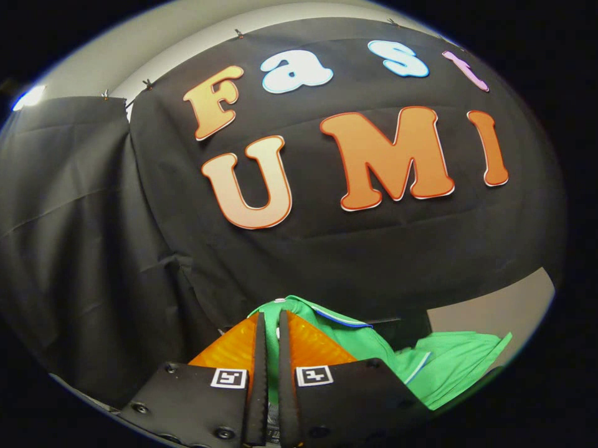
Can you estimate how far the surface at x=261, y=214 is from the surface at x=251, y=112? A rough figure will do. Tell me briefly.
42 centimeters
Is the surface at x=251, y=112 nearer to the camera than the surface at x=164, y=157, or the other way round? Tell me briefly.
The surface at x=251, y=112 sits closer.
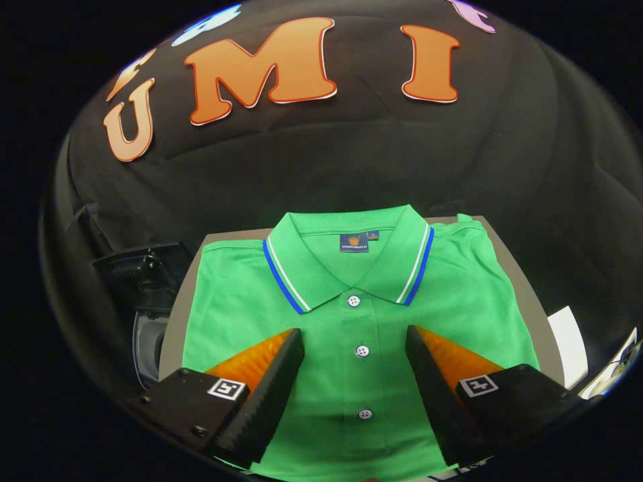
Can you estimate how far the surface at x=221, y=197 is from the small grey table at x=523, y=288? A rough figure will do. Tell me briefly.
72 centimeters
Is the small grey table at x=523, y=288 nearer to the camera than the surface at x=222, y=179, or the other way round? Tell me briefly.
The small grey table at x=523, y=288 sits closer.
